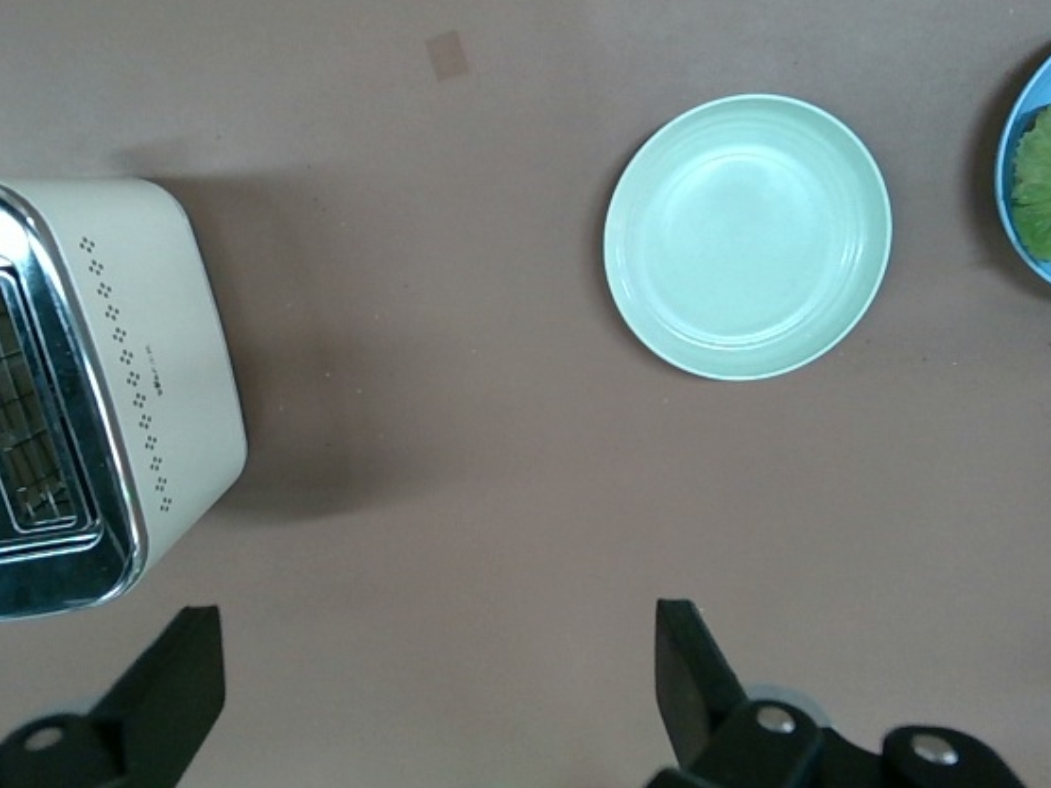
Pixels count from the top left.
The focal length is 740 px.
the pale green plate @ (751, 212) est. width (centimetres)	19.8
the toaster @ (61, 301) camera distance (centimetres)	37.9
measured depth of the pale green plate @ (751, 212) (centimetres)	52.1
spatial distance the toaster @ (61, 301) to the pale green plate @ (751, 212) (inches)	17.3
